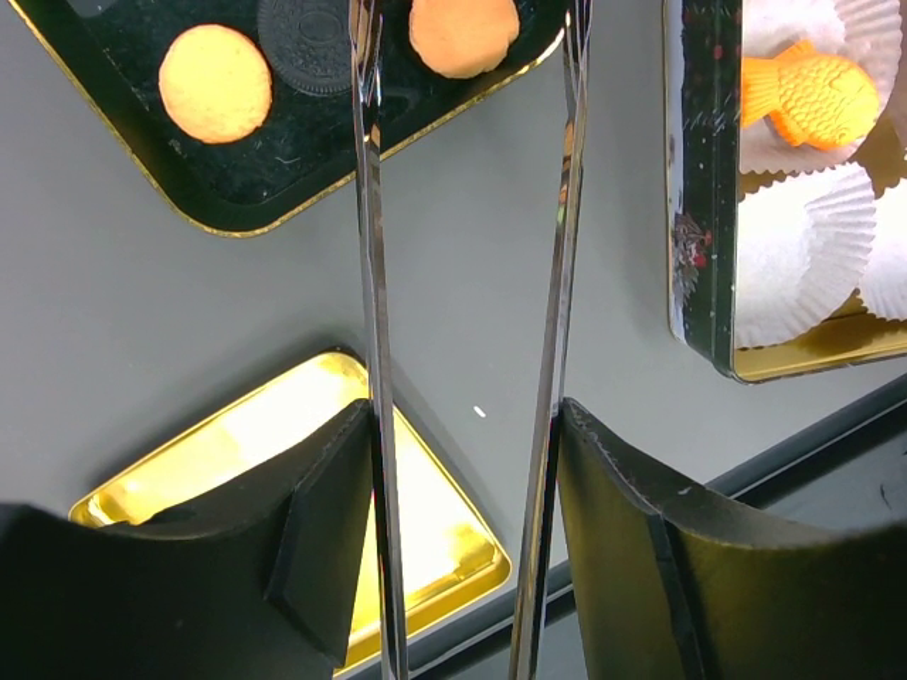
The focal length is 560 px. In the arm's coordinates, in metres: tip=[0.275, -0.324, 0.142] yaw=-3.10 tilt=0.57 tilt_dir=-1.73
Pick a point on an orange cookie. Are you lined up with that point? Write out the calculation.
Orange cookie: at (213, 77)
Where the gripper would land: (435, 300)
Offset right in the image: about -0.085 m
Offset up in the image: about 0.097 m
Image right, in the arm's axes = (cos(yaw), sin(yaw)) = (cos(-3.10), sin(-3.10)) = (-0.999, -0.042)
Image up, in the arm's axes = (-sin(yaw), cos(yaw)) = (0.042, -0.999)
Move = offset right * image right + offset up * image up = -0.085 * (-0.999, -0.042) + 0.097 * (0.042, -0.999) = (0.089, -0.093) m
Goal = tip + move = (0.275, -0.324) + (0.089, -0.093) = (0.364, -0.417) m
Length of the move = sqrt(0.089^2 + (-0.093)^2) = 0.129 m
Lined up (within 0.02 m)? 0.129 >= 0.02, so no
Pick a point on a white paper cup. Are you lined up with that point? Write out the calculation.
White paper cup: at (808, 225)
Where the gripper would land: (435, 300)
Offset right in the image: about 0.176 m
Offset up in the image: about 0.033 m
Image right, in the arm's axes = (cos(yaw), sin(yaw)) = (cos(-3.10), sin(-3.10)) = (-0.999, -0.042)
Image up, in the arm's axes = (-sin(yaw), cos(yaw)) = (0.042, -0.999)
Move = offset right * image right + offset up * image up = 0.176 * (-0.999, -0.042) + 0.033 * (0.042, -0.999) = (-0.174, -0.040) m
Goal = tip + move = (0.275, -0.324) + (-0.174, -0.040) = (0.101, -0.364) m
Length of the move = sqrt((-0.174)^2 + (-0.040)^2) = 0.179 m
Lined up (within 0.02 m)? 0.179 >= 0.02, so no
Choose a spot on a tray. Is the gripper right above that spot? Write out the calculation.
Tray: at (234, 190)
Where the gripper would land: (435, 300)
Offset right in the image: about -0.086 m
Offset up in the image: about 0.054 m
Image right, in the arm's axes = (cos(yaw), sin(yaw)) = (cos(-3.10), sin(-3.10)) = (-0.999, -0.042)
Image up, in the arm's axes = (-sin(yaw), cos(yaw)) = (0.042, -0.999)
Move = offset right * image right + offset up * image up = -0.086 * (-0.999, -0.042) + 0.054 * (0.042, -0.999) = (0.088, -0.050) m
Goal = tip + move = (0.275, -0.324) + (0.088, -0.050) = (0.363, -0.374) m
Length of the move = sqrt(0.088^2 + (-0.050)^2) = 0.101 m
Lined up (within 0.02 m)? 0.101 >= 0.02, so no
